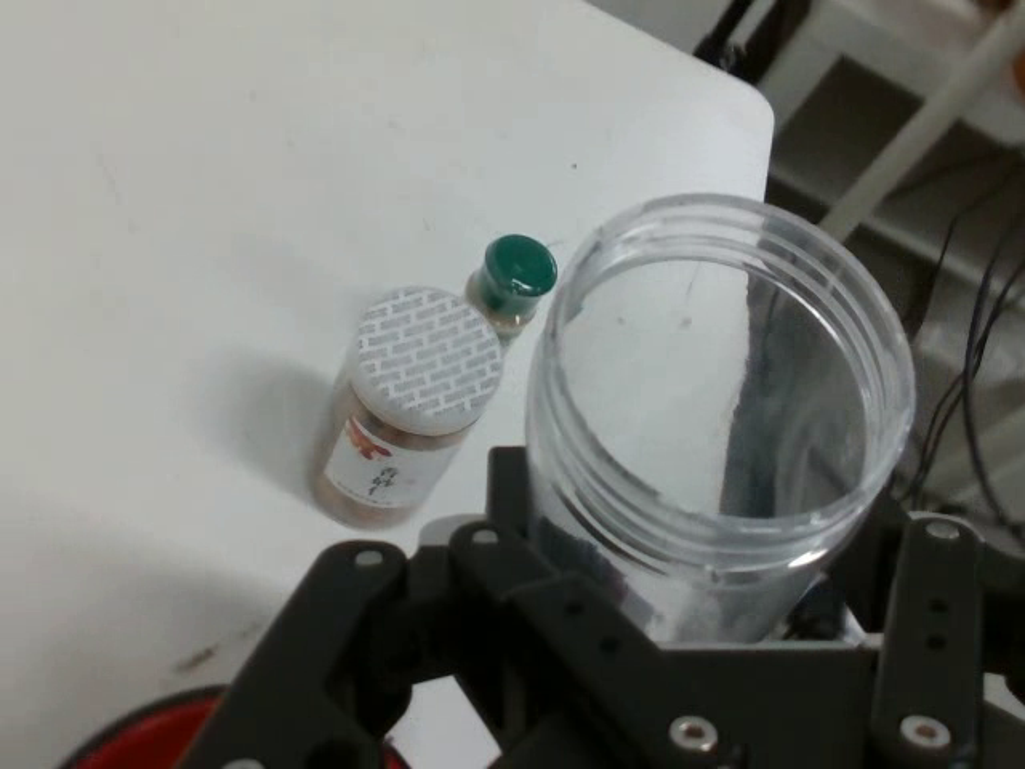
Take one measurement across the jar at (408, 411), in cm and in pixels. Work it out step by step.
Physical size ≈ 5.7 cm
Edge pixels: (338, 386), (466, 433)
Apparent size = √((466 - 338)² + (433 - 386)²) = 136 px
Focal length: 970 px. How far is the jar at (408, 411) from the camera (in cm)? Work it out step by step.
Distance from the camera = focal length × physical size / apparent size = 970 × 5.7 / 136 = 40.7 cm
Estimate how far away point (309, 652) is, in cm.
11.5
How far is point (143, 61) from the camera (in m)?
0.579
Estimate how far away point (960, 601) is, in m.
0.123
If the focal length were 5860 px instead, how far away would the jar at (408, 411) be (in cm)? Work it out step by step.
Distance from the camera = focal length × physical size / apparent size = 5860 × 5.7 / 136 = 245.6 cm
